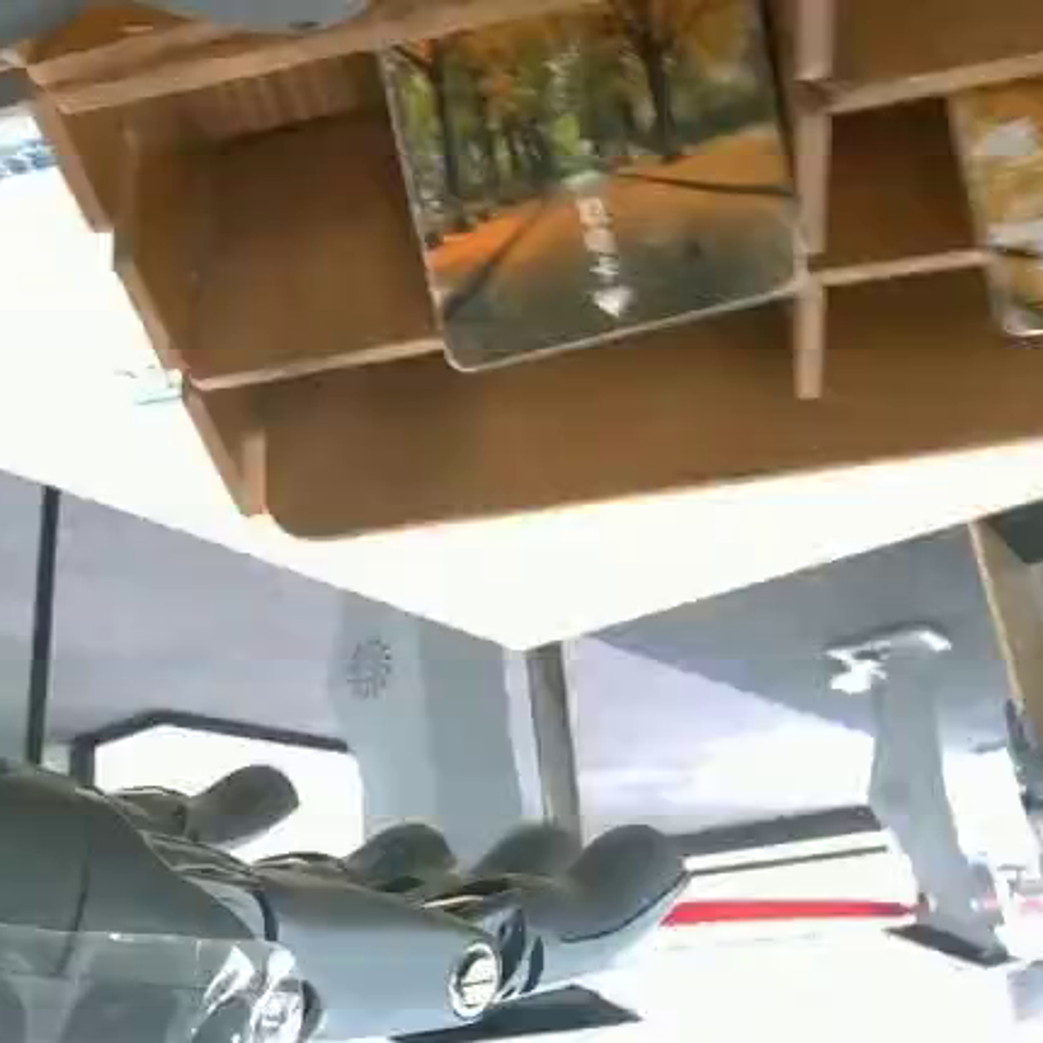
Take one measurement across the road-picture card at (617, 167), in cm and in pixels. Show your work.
Real size ≈ 5.4 cm
Edge pixels: (413, 213), (782, 131)
Apparent size = √((782 − 413)² + (213 − 131)²) = 378 px
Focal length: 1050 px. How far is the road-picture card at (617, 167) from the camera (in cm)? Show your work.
Distance = focal length × real size / apparent size = 1050 × 5.4 / 378 = 15.0 cm
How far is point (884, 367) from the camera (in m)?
0.177
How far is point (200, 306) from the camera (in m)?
0.178
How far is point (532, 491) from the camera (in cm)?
18.7
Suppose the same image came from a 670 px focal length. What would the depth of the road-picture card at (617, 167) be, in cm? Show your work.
Distance = focal length × real size / apparent size = 670 × 5.4 / 378 = 9.6 cm
